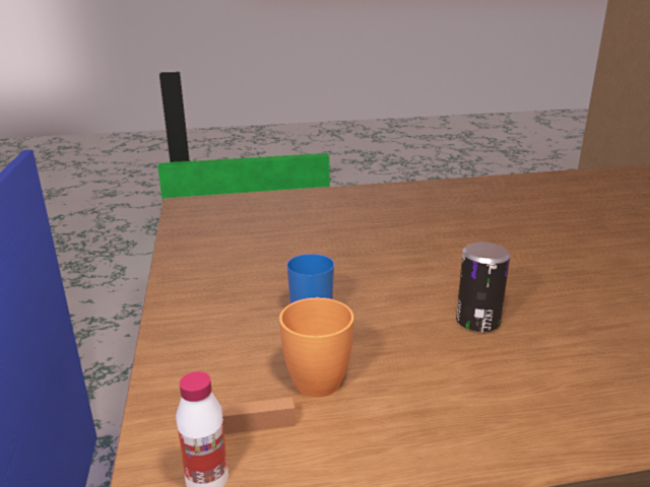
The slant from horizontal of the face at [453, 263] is 0 deg.
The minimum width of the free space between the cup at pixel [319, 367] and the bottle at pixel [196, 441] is 5.0 inches.
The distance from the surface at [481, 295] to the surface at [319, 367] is 10.9 inches.
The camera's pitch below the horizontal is 25 deg.
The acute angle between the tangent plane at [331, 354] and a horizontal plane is 87 deg.
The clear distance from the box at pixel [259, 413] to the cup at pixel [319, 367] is 1.1 inches.
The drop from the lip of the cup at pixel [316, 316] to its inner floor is 3.8 inches.
